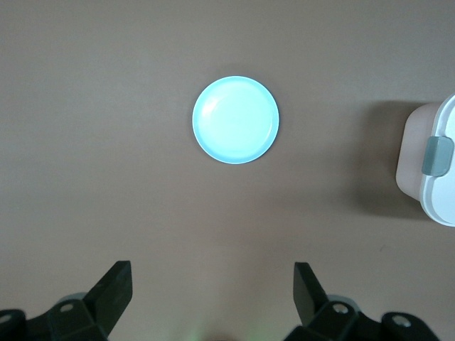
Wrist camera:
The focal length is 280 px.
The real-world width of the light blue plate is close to 7.2 inches.
